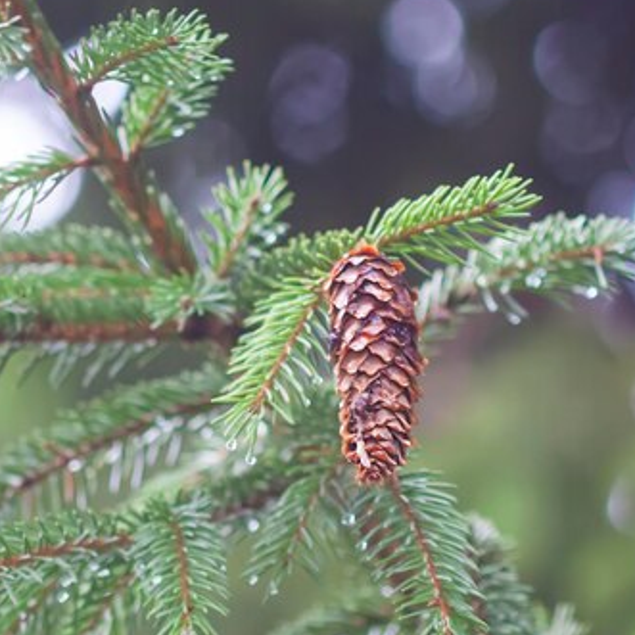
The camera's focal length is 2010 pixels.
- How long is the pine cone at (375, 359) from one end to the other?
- 78 millimetres
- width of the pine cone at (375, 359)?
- 30 millimetres
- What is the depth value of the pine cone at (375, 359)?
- 667 millimetres
